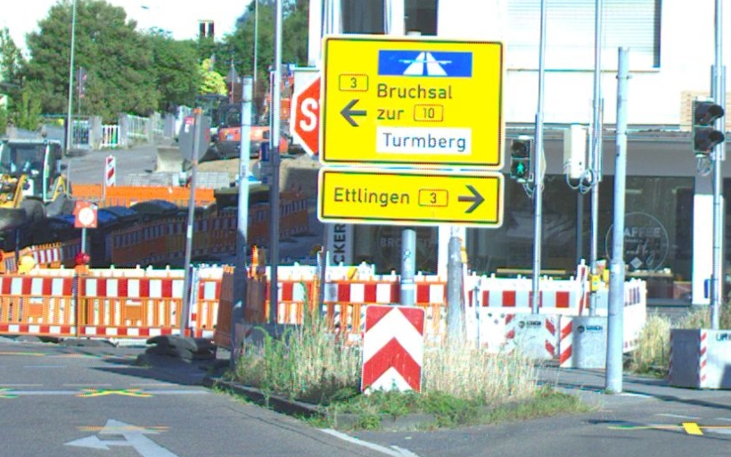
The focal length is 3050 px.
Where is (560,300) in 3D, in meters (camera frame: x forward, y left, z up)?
(44.29, -2.83, -1.04)

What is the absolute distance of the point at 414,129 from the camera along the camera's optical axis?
92.7 ft

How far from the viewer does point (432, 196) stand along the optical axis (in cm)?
2823

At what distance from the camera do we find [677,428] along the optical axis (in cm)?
2580

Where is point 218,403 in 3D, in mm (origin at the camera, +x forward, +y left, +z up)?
(28423, 1359, -1619)

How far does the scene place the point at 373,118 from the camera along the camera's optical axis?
28276 millimetres

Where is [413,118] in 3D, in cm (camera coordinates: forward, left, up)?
(2827, -44, 101)

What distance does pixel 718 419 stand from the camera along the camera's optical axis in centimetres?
2693

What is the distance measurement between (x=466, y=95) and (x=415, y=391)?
3556 mm

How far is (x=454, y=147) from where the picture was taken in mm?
28237

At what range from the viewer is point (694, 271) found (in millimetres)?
48503

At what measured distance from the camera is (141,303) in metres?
45.1

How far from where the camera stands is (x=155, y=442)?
2323 centimetres
